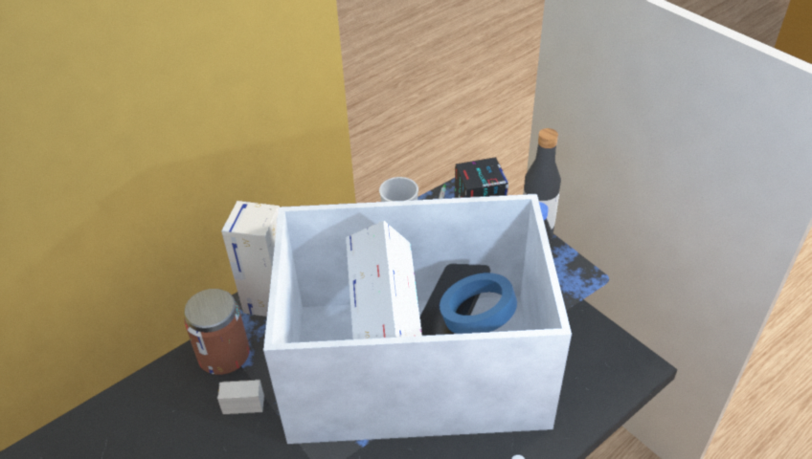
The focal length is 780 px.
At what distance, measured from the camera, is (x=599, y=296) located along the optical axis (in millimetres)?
1700

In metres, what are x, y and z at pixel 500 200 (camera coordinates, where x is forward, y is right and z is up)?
(1.149, 0.138, 0.043)

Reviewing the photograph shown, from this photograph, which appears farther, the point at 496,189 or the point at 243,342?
the point at 496,189

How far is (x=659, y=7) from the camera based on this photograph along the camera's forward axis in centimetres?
122.6

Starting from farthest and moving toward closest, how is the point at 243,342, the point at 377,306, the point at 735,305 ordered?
the point at 735,305 > the point at 243,342 > the point at 377,306

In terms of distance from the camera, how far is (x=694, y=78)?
123.8 centimetres

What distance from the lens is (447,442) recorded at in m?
1.114

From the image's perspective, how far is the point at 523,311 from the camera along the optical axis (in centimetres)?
127.7

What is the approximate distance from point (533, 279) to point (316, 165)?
0.684 meters

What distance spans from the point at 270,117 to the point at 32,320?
22.66 inches

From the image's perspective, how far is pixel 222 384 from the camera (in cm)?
114.4

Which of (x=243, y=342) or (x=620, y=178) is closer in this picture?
(x=243, y=342)

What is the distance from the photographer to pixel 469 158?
102.60 inches

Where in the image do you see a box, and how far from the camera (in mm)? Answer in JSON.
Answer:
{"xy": [381, 284], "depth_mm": 1056}

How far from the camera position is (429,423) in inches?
43.22

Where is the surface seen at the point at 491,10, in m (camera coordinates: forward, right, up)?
(3.298, 0.360, 0.920)

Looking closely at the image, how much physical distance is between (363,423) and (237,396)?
18.9cm

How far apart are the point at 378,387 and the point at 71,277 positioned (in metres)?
0.706

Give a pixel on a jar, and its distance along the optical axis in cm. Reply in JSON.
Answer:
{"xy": [216, 331], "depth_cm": 113.8}
